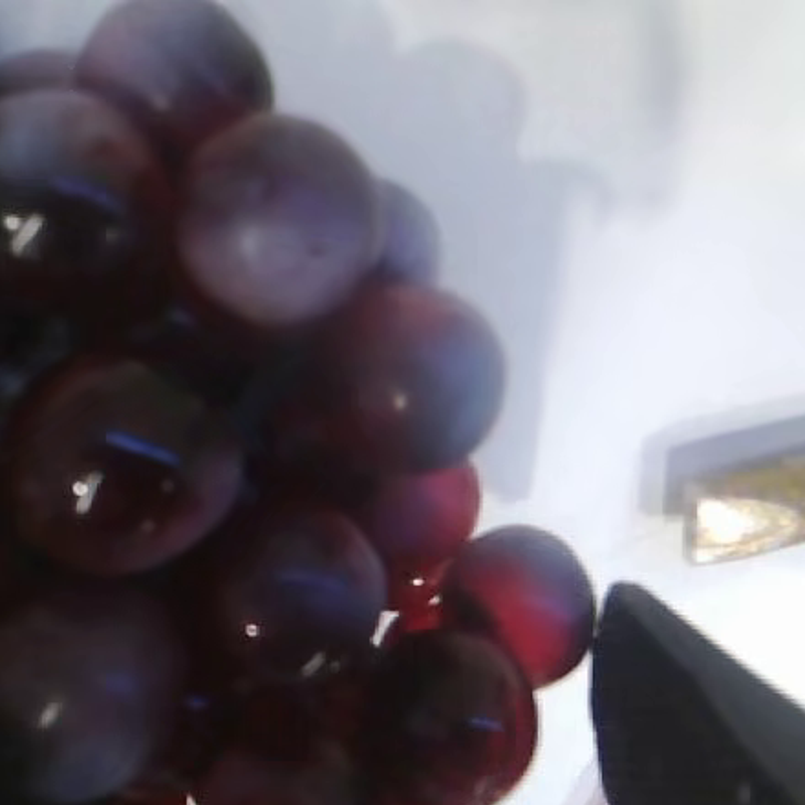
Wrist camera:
Operator: How far must the end effector travel sideways and vertically to aim directly at the grape at pixel [280, 211]?
Options: 0.7 cm left; 6.2 cm down | 0.7 cm left; 6.2 cm up
Robot: 0.7 cm left; 6.2 cm up
Operator: The grape at pixel [280, 211] is how far from the camera?
Options: 3.7 cm | 7.1 cm
Robot: 7.1 cm
